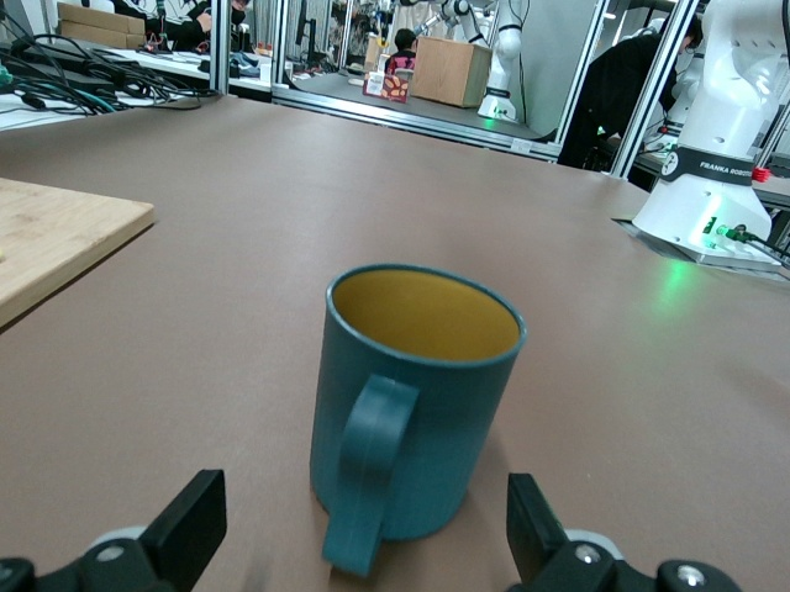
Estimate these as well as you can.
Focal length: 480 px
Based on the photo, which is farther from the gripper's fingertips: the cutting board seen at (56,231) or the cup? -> the cutting board
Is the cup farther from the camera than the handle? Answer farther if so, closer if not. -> farther
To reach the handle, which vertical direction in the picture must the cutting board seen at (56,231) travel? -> down
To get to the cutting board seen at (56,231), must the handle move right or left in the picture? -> left
